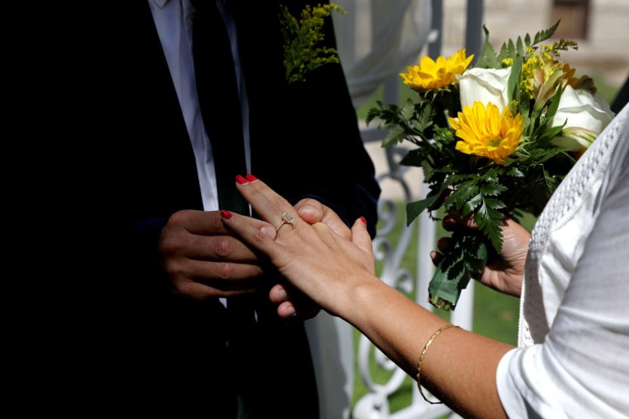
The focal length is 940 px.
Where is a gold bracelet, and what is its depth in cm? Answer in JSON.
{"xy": [422, 359], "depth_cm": 85.4}
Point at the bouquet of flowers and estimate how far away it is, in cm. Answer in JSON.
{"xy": [491, 141], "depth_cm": 94.2}
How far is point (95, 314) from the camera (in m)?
0.989
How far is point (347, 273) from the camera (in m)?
0.949
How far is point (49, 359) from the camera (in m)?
0.991
